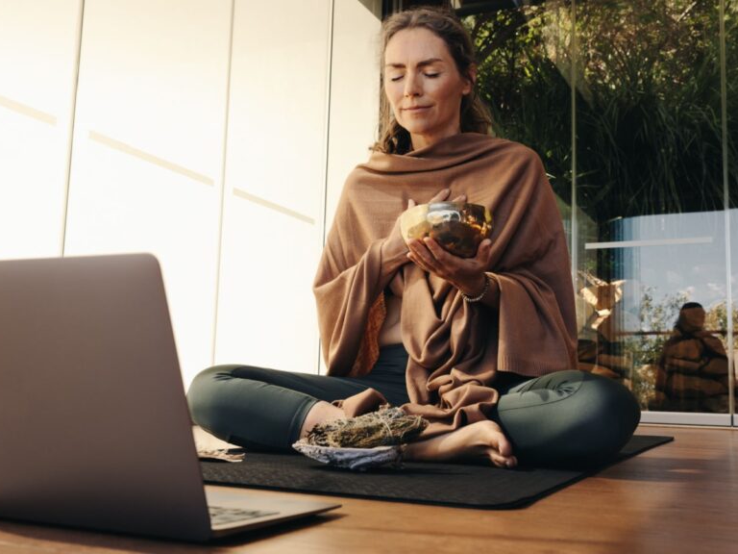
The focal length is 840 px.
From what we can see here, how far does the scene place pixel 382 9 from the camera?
5156 mm

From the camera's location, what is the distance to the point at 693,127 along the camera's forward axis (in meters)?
4.44

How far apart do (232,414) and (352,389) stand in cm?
31

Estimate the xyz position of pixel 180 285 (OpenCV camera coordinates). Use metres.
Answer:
(-0.70, 0.03, 3.12)

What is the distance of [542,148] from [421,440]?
351cm

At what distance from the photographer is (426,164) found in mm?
2121

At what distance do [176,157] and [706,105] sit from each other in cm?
289

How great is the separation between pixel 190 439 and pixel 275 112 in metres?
3.37

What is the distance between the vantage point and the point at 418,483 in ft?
4.28

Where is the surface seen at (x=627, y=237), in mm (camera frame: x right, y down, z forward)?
(1380, -213, 4464)

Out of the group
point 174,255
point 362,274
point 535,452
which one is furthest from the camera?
point 174,255

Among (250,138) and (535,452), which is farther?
(250,138)

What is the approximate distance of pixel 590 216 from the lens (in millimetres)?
4632

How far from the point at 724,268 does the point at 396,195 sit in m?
2.73

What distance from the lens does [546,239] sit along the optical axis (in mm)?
1983

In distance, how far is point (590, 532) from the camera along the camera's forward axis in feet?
3.13

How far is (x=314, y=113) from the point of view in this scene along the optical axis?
4435mm

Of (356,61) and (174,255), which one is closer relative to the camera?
(174,255)

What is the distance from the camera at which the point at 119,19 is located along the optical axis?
2.85 metres

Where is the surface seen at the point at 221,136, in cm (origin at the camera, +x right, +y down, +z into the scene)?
(-60, -58, 343)

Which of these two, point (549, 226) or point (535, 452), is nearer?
point (535, 452)

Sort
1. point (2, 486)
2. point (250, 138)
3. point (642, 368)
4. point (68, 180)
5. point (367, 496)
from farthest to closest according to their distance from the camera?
point (642, 368) > point (250, 138) > point (68, 180) > point (367, 496) > point (2, 486)

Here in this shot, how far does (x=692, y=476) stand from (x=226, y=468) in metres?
0.89
